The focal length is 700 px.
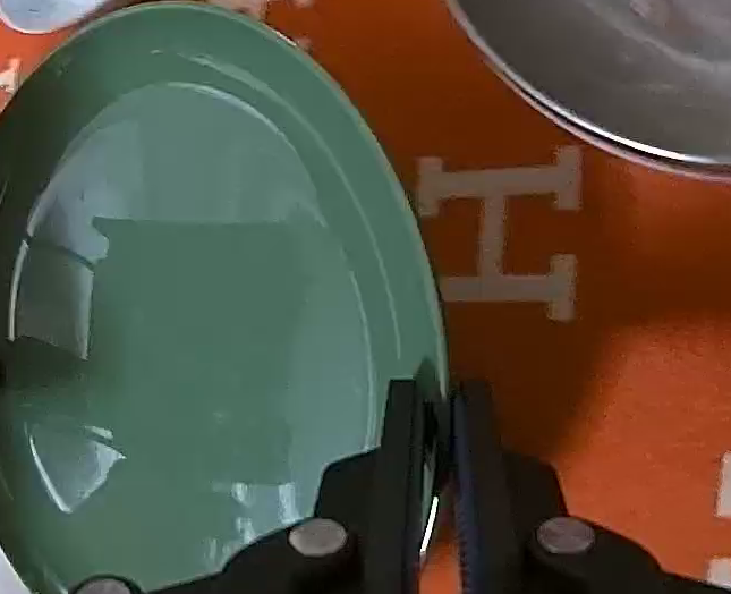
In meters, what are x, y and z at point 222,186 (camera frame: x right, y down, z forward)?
(-0.033, -0.025, 0.154)

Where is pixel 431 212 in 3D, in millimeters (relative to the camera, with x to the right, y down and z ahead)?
(18, -23, 187)

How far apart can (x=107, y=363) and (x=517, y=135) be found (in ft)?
0.41

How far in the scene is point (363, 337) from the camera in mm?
138

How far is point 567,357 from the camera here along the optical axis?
0.17 metres

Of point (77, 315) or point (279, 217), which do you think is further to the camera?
point (77, 315)

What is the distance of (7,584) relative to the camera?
283 mm

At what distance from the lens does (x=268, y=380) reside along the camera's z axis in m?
0.15

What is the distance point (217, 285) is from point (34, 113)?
8.1cm

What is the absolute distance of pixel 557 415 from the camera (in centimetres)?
16.9

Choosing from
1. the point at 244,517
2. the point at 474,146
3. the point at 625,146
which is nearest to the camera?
the point at 625,146

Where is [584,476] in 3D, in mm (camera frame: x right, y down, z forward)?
(54, 47, 166)

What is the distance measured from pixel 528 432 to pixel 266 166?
0.305 feet

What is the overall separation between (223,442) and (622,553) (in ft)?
0.36

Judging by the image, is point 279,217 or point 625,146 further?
point 279,217

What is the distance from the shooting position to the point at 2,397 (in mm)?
202

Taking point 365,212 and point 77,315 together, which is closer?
point 365,212

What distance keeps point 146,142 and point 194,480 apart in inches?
3.34

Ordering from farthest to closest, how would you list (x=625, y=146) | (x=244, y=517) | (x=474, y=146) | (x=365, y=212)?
(x=474, y=146) → (x=244, y=517) → (x=365, y=212) → (x=625, y=146)

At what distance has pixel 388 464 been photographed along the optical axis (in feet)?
0.32

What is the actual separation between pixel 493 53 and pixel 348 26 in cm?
10.1

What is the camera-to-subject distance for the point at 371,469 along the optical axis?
0.10m

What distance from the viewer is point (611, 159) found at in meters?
0.16
